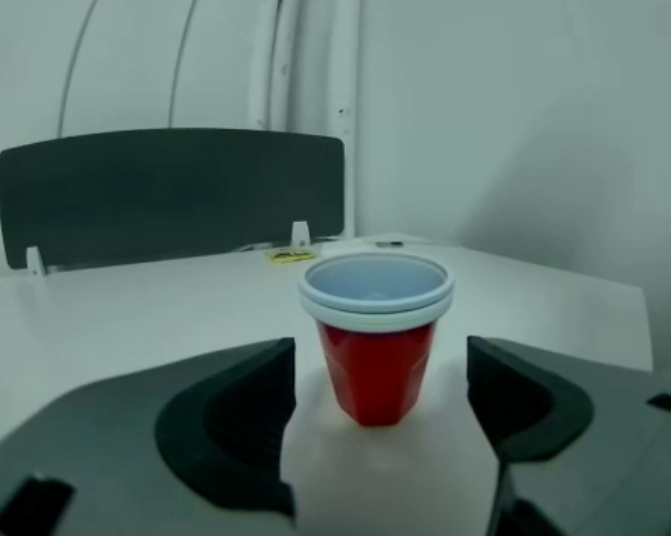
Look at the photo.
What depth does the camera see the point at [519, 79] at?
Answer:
11.5 inches
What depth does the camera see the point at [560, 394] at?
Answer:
1.4 inches
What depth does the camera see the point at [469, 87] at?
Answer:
16.1 inches
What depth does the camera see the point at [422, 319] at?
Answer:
3.2 inches
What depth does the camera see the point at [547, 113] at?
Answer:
10.7 inches
